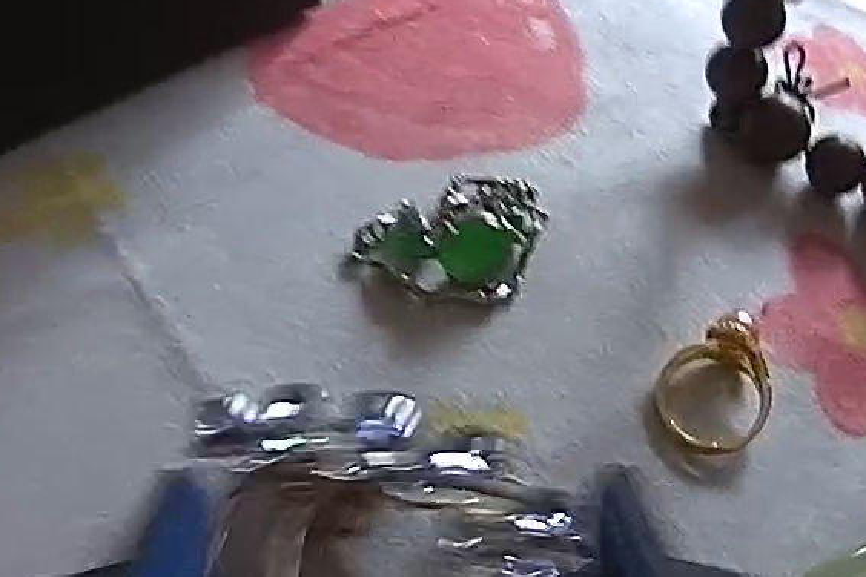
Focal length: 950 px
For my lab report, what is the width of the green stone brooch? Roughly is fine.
3 cm
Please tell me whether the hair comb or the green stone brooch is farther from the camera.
The green stone brooch
